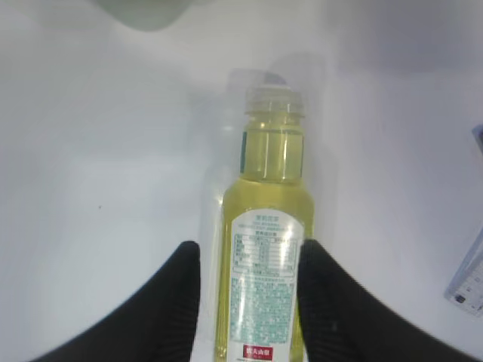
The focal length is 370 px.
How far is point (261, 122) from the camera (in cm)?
23.2
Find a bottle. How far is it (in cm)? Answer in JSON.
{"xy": [267, 204], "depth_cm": 22.1}
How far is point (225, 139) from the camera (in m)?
0.279
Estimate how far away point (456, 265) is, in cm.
27.8
